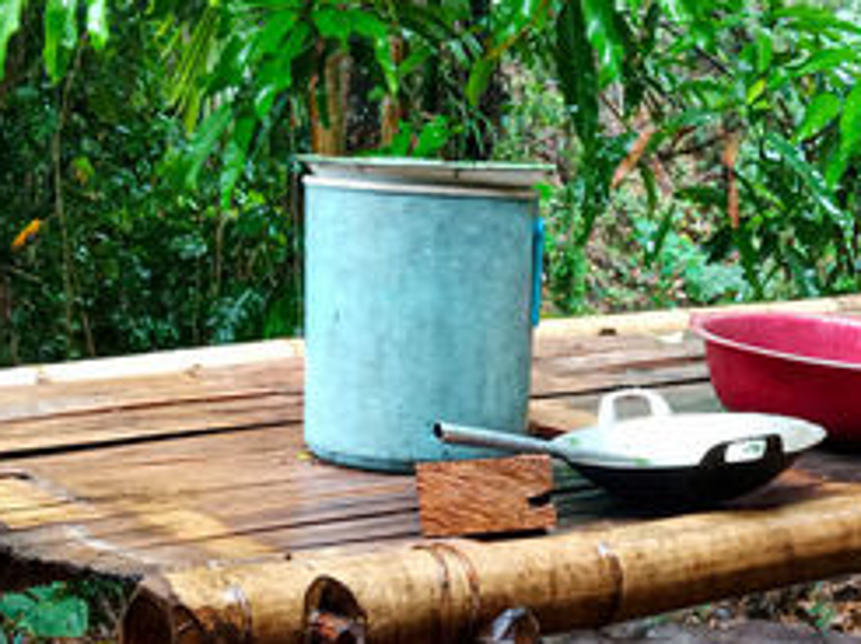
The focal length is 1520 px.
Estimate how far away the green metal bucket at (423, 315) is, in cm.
147.3
